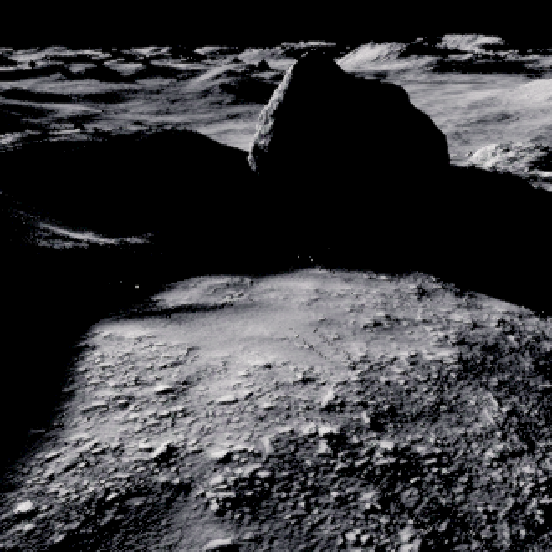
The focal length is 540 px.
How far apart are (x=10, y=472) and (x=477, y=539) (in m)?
1.85

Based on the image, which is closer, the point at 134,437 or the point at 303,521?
the point at 303,521

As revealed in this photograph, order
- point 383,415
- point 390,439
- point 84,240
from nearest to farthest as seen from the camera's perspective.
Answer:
point 390,439, point 383,415, point 84,240

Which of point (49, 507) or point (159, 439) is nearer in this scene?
point (49, 507)

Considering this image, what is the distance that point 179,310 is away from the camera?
13.8 ft

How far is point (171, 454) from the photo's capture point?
2267mm

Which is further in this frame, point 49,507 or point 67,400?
point 67,400

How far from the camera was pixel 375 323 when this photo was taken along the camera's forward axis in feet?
13.9

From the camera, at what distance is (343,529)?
1964 mm

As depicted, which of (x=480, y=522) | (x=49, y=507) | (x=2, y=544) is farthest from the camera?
(x=480, y=522)

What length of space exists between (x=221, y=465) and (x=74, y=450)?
0.62 m

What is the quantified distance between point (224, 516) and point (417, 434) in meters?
1.18

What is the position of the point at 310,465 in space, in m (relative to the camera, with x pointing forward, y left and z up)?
(2.29, -0.16, -0.85)

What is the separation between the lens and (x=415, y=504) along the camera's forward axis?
7.09 feet

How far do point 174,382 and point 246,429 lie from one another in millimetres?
620

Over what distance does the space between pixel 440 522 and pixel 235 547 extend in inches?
34.0

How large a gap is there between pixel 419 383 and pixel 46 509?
2136 mm

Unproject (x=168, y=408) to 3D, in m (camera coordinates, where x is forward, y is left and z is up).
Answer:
(2.62, 0.51, -0.67)

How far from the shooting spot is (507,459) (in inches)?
102

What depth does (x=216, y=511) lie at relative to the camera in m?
1.96

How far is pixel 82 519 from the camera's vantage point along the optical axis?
1.90 m

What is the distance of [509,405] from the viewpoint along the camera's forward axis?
3.16 metres

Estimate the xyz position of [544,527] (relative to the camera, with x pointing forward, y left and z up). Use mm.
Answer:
(2148, -1165, -1103)
